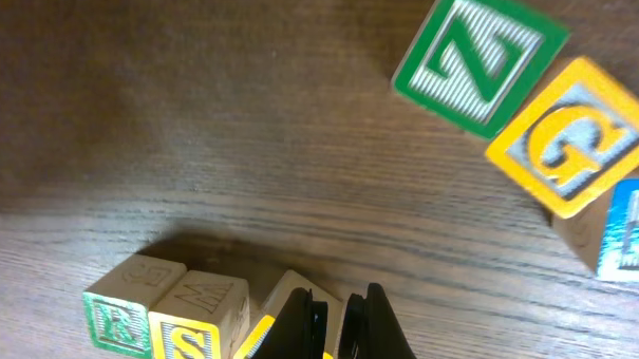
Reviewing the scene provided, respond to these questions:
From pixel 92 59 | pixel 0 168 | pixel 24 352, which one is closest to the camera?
pixel 92 59

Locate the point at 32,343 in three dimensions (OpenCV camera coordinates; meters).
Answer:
(-0.176, 0.101, 0.205)

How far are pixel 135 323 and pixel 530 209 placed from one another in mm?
158

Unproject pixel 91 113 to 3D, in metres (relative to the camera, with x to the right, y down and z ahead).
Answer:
(-0.098, -0.028, 0.145)

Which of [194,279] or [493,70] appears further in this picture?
[194,279]

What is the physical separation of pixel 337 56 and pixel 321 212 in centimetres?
6.0

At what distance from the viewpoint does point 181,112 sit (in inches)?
5.38

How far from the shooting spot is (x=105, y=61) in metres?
0.14

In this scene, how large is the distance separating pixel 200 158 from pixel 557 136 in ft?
0.40

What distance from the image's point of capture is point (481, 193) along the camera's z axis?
124 millimetres

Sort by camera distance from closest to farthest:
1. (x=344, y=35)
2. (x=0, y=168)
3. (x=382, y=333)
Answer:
(x=382, y=333) → (x=344, y=35) → (x=0, y=168)

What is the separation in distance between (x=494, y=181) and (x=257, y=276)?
106 millimetres

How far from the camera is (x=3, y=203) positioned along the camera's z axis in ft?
0.56

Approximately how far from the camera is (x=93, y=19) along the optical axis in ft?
0.43

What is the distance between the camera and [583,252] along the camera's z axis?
0.329 feet

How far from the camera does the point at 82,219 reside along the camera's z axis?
16.5 cm

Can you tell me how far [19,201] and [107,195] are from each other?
54 mm

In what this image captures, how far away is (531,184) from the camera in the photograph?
0.09 meters

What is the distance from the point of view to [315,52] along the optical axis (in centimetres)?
11.9

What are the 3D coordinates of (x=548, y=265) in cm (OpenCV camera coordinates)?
(8.5, 3.2, 12.7)

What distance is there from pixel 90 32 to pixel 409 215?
0.474 feet

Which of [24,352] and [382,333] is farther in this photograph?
[24,352]

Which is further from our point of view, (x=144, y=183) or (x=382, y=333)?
(x=144, y=183)
